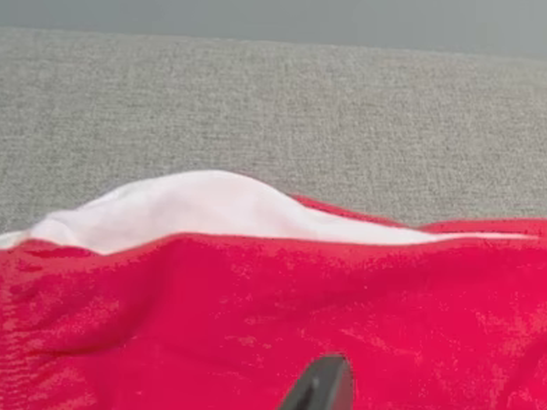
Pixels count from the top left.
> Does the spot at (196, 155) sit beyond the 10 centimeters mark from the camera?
yes
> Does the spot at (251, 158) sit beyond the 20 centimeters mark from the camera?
yes
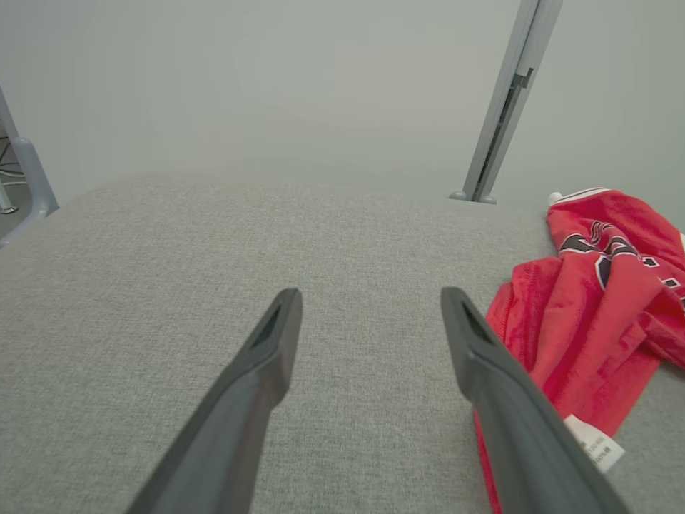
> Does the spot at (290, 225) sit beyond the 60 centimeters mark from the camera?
no
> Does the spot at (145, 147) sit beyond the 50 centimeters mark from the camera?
yes
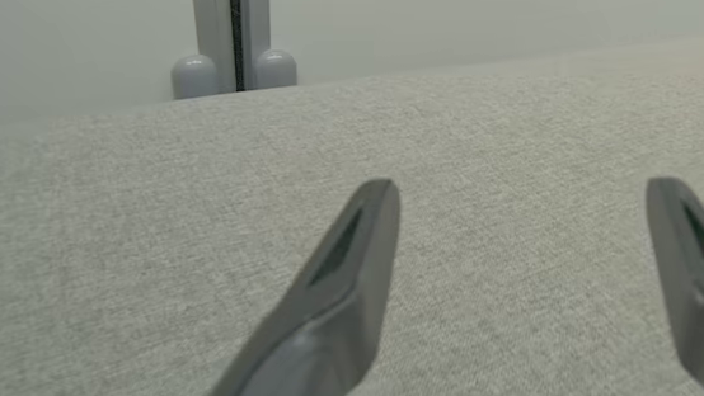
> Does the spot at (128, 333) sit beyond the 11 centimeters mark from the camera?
yes
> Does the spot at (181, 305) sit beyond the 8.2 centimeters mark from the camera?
yes
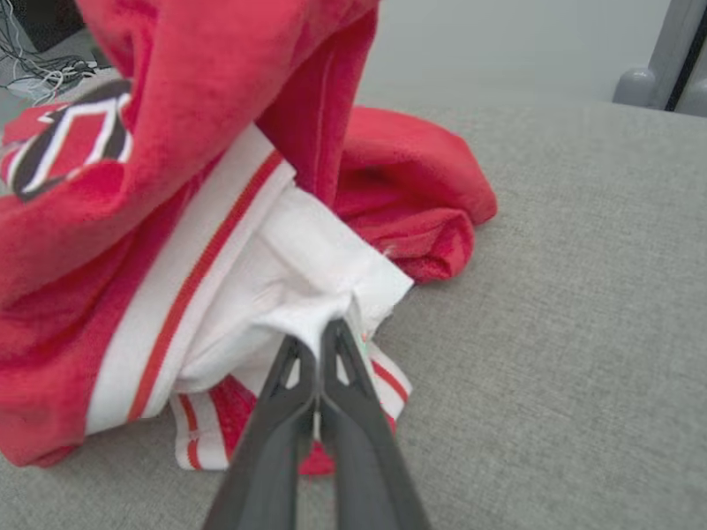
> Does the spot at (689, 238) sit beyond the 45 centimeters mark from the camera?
no
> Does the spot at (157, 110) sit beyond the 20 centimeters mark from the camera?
no
